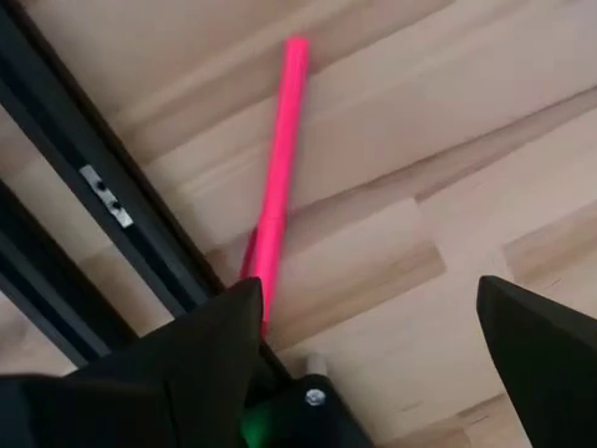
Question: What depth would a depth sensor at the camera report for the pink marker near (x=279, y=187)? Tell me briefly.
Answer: Somewhere near 0.180 m.

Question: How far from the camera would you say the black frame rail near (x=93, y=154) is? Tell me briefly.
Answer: 0.171 m, roughly.

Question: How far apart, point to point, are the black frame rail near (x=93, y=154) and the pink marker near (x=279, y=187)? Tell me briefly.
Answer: It's about 0.075 m.

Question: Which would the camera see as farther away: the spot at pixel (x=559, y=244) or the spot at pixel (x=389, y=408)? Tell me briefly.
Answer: The spot at pixel (x=389, y=408) is deeper.

